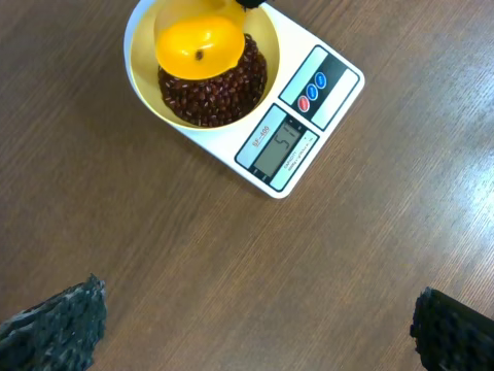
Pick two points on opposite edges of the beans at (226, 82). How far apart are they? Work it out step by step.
Physical span ≈ 9.5 cm
Edges: (167, 106), (266, 67)
Apparent span = sqrt((266 - 167)^2 + (106 - 67)^2) = 106 px
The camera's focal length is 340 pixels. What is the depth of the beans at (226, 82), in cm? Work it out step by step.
Distance = focal length * physical span / apparent span = 340 * 9.5 / 106 = 30.5 cm
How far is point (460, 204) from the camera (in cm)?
33.5
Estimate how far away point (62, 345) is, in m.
0.077
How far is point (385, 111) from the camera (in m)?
0.343
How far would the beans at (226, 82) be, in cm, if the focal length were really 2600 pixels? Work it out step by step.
Distance = focal length * physical span / apparent span = 2600 * 9.5 / 106 = 233.0 cm
